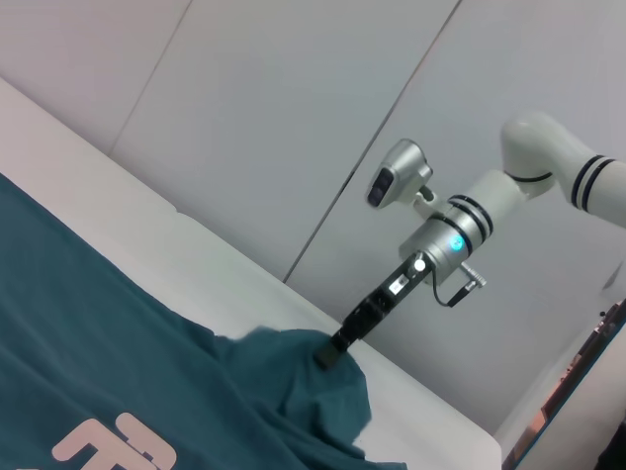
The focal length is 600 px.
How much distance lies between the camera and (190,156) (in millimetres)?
1004

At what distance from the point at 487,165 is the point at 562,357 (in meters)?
0.29

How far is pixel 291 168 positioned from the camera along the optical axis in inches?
37.69

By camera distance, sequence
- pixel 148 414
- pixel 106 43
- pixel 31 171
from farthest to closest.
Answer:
pixel 106 43
pixel 31 171
pixel 148 414

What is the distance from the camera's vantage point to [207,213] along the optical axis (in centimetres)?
99.8

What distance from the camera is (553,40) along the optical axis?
0.84 m

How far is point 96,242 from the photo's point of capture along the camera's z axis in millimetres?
650

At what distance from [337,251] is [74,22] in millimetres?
612

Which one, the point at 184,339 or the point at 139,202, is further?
the point at 139,202

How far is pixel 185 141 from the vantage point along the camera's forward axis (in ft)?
3.30

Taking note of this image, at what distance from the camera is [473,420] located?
87.8cm

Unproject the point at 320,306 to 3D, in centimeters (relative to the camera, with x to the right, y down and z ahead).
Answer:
(1.2, 11.2, 94.6)

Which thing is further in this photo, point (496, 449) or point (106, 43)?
point (106, 43)

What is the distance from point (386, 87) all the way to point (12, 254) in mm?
591

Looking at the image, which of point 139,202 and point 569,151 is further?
point 139,202

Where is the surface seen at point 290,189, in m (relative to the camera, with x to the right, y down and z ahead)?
(-0.036, -0.073, 0.959)

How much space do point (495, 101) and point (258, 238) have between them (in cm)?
41.4

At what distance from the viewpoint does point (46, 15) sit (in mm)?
1067

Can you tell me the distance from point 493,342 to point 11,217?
647 mm

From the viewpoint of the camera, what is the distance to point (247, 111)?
3.198 ft

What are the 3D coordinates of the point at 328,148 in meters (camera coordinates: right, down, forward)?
(0.025, -0.134, 0.939)

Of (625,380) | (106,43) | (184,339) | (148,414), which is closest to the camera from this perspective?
(148,414)

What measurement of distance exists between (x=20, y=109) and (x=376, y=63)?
0.57 meters
